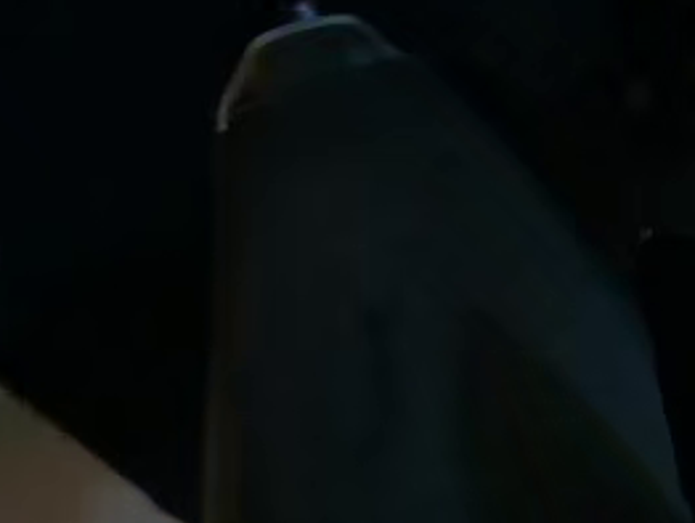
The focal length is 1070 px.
Operator: Along the viewing direction, how far away is point (54, 444)? In m, please. Format: JSON
Robot: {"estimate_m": 0.669}
Operator: Along the viewing direction, how far away is point (486, 33)? In m, please. Format: JSON
Robot: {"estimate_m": 0.577}
Operator: Along the viewing direction, how far away is point (115, 505)? In m, please. Format: JSON
Robot: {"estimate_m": 0.699}
Operator: Along the viewing direction, how far away is point (51, 428)? In m, please. Format: JSON
Robot: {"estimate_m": 0.668}
Operator: Straight-line distance, point (51, 428) to point (115, 505)? In m, please. Format: JSON
Robot: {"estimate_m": 0.070}
